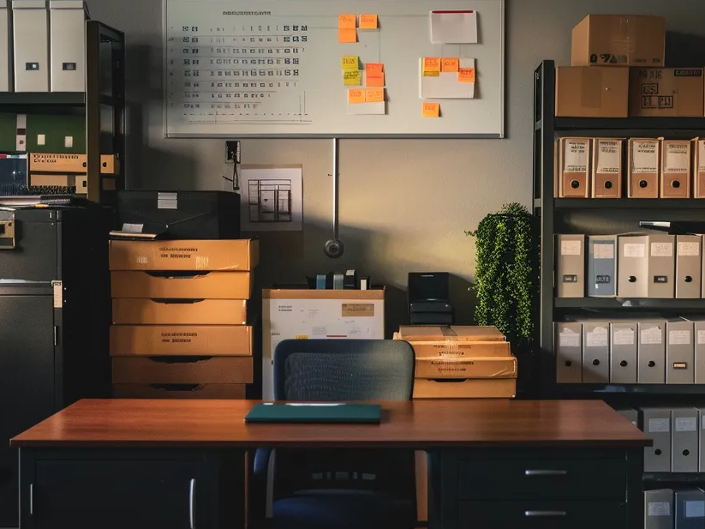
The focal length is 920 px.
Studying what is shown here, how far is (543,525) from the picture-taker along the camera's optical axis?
7.74ft

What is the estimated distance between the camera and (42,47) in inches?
151

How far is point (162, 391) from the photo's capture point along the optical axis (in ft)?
12.6

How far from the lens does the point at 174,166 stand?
4.25 metres

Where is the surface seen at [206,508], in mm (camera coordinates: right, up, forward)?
(-372, -624, 2385)

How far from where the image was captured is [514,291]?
12.7 feet

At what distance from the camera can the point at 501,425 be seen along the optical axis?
8.16ft

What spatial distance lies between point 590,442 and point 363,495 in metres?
0.77

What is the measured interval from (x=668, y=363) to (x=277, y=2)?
7.61 feet

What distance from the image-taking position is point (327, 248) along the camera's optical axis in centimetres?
419

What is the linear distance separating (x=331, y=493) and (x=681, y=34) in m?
2.65

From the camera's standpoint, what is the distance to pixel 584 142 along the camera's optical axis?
3.72 m

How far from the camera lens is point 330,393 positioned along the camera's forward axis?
2.98 m

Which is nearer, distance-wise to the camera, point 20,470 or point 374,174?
point 20,470

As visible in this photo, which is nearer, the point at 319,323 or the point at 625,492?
the point at 625,492

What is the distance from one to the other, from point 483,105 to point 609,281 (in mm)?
996

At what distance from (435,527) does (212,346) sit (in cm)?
156

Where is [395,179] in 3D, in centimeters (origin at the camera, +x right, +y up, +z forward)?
(20, 39, 421)

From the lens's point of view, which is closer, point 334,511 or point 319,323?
point 334,511

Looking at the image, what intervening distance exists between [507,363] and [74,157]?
77.9 inches

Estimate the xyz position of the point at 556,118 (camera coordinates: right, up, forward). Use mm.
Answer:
(843, 601, 3759)
